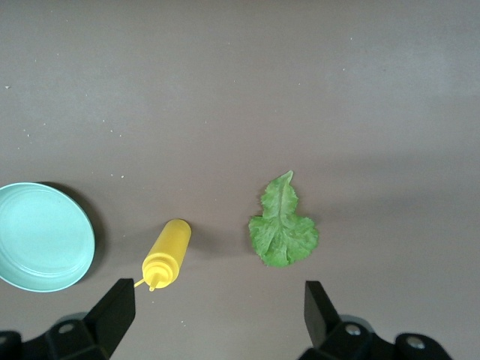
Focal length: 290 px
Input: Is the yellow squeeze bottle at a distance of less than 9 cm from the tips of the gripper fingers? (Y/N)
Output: N
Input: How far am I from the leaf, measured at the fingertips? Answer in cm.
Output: My estimate: 34.8 cm.
